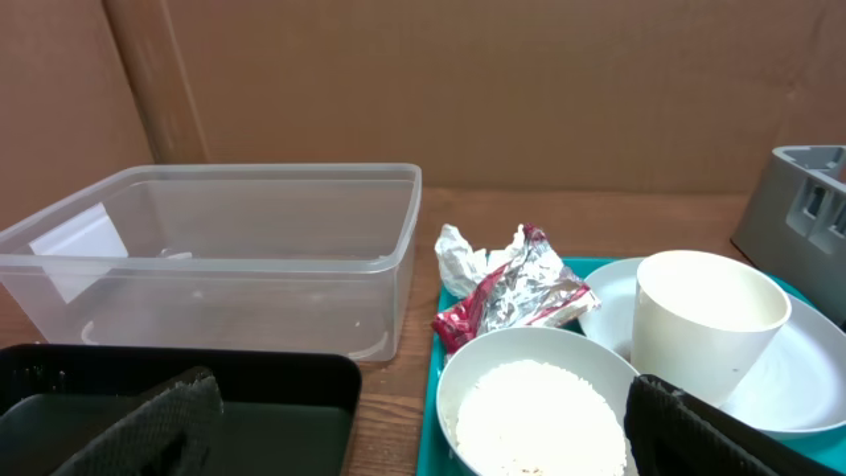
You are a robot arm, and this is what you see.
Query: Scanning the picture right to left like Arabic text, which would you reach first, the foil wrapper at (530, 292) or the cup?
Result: the cup
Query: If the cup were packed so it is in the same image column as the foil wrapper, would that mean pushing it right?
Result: no
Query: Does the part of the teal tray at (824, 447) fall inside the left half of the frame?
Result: no
